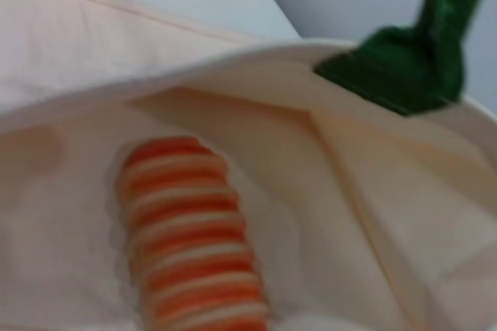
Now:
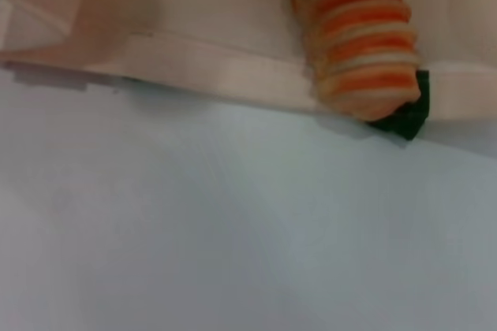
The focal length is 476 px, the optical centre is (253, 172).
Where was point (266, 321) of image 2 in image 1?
out of view
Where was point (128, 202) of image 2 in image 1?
out of view
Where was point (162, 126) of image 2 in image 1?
out of view
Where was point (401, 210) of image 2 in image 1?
out of view
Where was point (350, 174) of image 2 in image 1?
out of view
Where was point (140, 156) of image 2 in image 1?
out of view
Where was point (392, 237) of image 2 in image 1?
out of view
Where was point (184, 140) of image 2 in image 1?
out of view
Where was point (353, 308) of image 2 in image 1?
out of view
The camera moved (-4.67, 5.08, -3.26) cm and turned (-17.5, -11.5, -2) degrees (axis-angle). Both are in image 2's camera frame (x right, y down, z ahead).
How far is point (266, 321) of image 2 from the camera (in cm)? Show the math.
In image 1: out of view, so can't triangulate
Estimated depth ≈ 25.3 cm
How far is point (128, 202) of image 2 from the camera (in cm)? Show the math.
In image 1: out of view, so can't triangulate
Estimated depth ≈ 25.2 cm
